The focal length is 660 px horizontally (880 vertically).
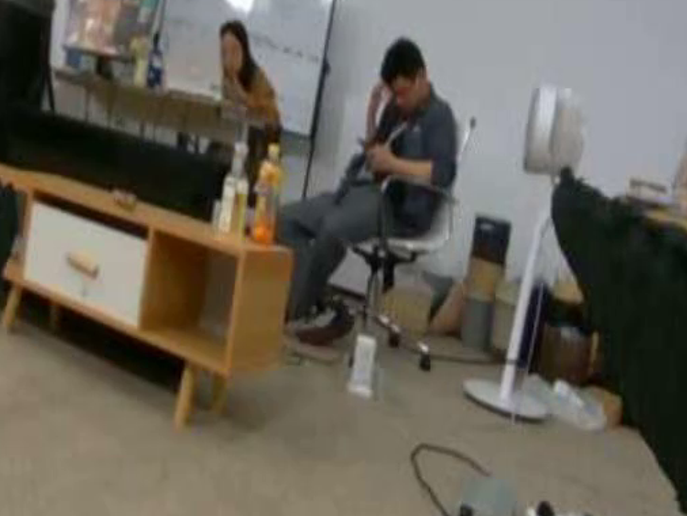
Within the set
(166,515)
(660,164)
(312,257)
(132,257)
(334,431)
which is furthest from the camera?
(660,164)

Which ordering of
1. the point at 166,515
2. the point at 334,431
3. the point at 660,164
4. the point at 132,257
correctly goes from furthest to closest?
the point at 660,164, the point at 334,431, the point at 132,257, the point at 166,515

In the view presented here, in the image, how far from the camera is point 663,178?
13.266 ft

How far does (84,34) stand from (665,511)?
3.01 m

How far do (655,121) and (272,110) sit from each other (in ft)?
7.22

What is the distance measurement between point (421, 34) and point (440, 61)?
0.631 feet

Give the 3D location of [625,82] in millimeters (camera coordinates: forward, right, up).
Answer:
(4116, 1620, 784)

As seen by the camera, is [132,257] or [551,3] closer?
[132,257]

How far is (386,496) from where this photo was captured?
1711 millimetres

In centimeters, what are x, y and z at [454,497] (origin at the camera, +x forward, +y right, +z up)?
(183.9, 28.1, -47.1)

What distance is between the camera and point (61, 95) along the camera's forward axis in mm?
3698

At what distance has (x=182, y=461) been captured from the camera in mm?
1539

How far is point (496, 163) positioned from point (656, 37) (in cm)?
101.6

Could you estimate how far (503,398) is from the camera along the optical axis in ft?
9.19

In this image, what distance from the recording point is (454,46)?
14.616 ft

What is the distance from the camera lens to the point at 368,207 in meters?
2.93

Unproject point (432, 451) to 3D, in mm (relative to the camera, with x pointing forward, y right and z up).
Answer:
(2123, 261, -441)

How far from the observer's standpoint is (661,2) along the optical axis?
13.322ft

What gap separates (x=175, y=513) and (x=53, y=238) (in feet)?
2.83

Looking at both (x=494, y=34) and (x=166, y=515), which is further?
(x=494, y=34)

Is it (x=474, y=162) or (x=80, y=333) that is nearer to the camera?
(x=80, y=333)

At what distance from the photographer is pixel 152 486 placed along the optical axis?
54.18 inches

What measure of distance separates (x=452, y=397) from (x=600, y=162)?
1.92 m
